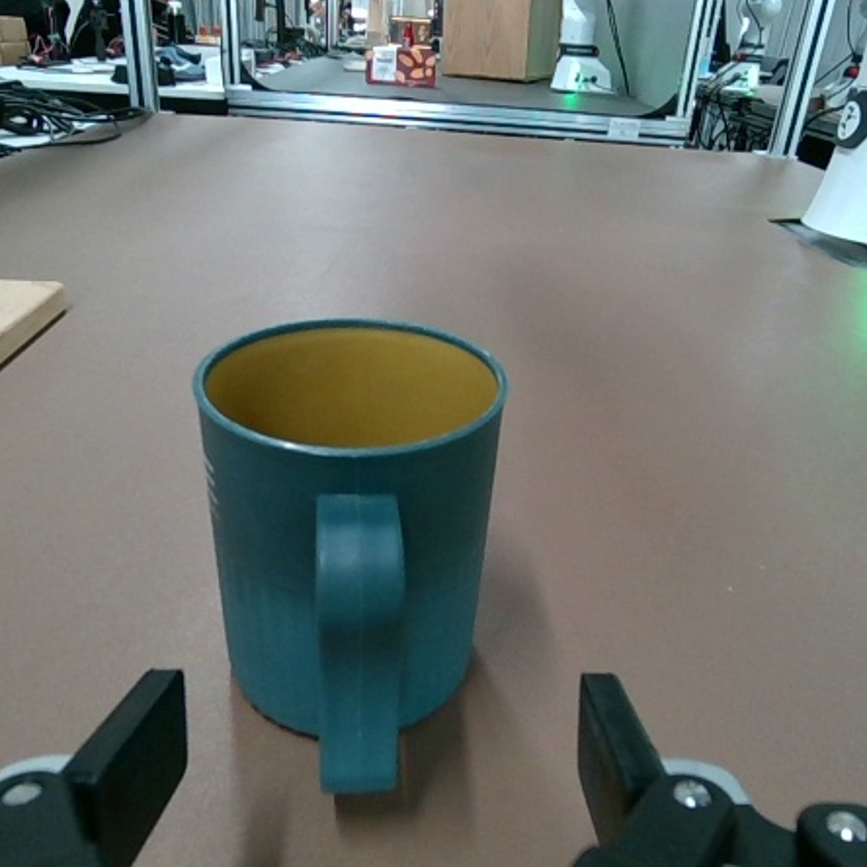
The estimated width of the cup at (350, 432) is 70 millimetres.
The real-world width of the handle at (358, 526) is close to 16 millimetres.
From the viewpoint of this photo, the handle at (358, 526) is 160 millimetres away.
From one end to the other, the cup at (350, 432) is roughly 125 millimetres.
